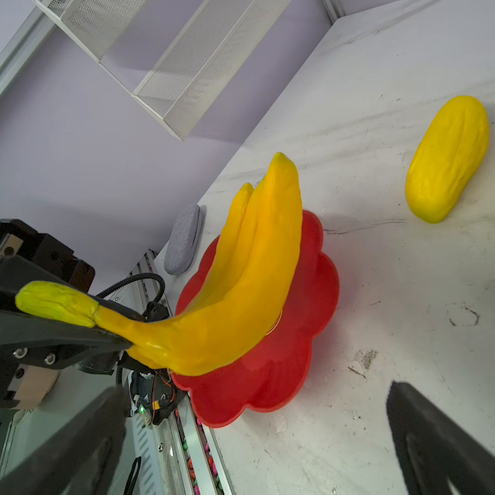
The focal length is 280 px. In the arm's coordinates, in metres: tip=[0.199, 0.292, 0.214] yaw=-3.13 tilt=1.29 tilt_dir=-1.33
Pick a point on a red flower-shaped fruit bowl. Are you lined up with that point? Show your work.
Red flower-shaped fruit bowl: at (260, 382)
Spot straight below the gripper: (412, 459)
Gap right in the image ≈ -0.126 m
Gap up in the image ≈ 0.070 m
Image right, in the arm's axes = (cos(yaw), sin(yaw)) = (cos(-3.13), sin(-3.13)) = (-1.000, -0.012)
Image up, in the arm's axes = (-sin(yaw), cos(yaw)) = (0.012, -1.000)
Move = gap right × image right + gap up × image up = -0.126 × (-1.000, -0.012) + 0.070 × (0.012, -1.000) = (0.127, -0.068) m
Target = tip + move = (0.199, 0.292) + (0.127, -0.068) = (0.326, 0.224) m
Length of the move = √(0.127² + (-0.068)²) = 0.144 m
Lined up (within 0.02 m)? 0.144 ≥ 0.02, so no
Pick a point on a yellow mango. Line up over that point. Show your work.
Yellow mango: at (453, 148)
Spot straight below the gripper: (412, 459)
Gap right in the image ≈ 0.127 m
Gap up in the image ≈ 0.208 m
Image right, in the arm's axes = (cos(yaw), sin(yaw)) = (cos(-3.13), sin(-3.13)) = (-1.000, -0.012)
Image up, in the arm's axes = (-sin(yaw), cos(yaw)) = (0.012, -1.000)
Move = gap right × image right + gap up × image up = 0.127 × (-1.000, -0.012) + 0.208 × (0.012, -1.000) = (-0.125, -0.210) m
Target = tip + move = (0.199, 0.292) + (-0.125, -0.210) = (0.074, 0.082) m
Length of the move = √((-0.125)² + (-0.210)²) = 0.244 m
Lined up before the move (within 0.02 m)? 0.244 ≥ 0.02, so no
